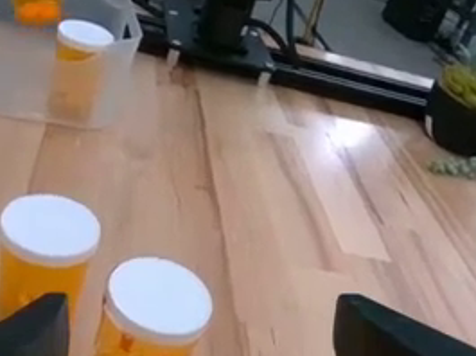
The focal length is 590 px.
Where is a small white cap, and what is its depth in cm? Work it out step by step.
Position in the image: (83, 35)
Endpoints: (57, 29), (111, 42)
Size in the image = sqrt((111 - 57)**2 + (42 - 29)**2) = 56 px
Actual size ~ 4.2 cm
Depth = focal length * actual size / size in the image = 590 * 4.2 / 56 = 44.2 cm
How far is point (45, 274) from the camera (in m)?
0.260
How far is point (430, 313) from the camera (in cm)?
39.7
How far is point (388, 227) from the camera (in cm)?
47.9
